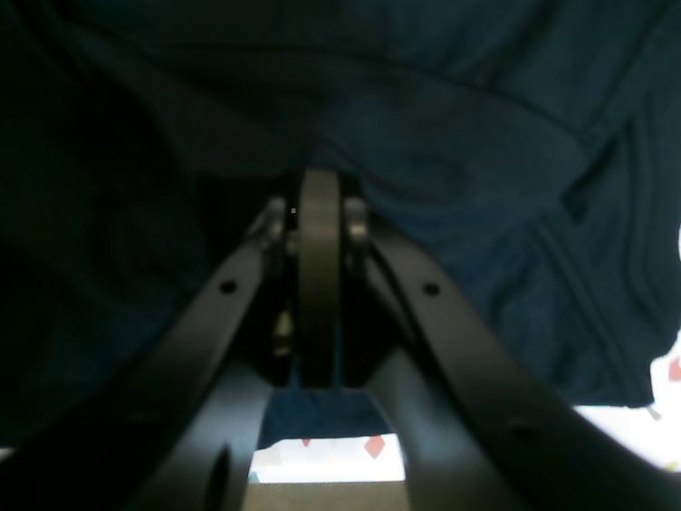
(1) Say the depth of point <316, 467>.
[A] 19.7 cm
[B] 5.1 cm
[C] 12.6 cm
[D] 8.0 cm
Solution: A
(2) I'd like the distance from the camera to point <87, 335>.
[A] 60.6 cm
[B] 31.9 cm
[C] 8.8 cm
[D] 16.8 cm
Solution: D
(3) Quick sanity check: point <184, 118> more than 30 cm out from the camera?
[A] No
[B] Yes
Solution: A
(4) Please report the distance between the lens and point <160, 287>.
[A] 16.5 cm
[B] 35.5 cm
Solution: A
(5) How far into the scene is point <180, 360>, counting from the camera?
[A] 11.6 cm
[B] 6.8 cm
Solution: B
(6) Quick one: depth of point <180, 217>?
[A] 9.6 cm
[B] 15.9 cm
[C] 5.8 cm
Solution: B
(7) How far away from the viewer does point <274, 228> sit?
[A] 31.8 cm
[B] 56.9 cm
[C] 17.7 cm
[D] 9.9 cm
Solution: D
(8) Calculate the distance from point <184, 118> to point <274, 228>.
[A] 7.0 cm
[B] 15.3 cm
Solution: A
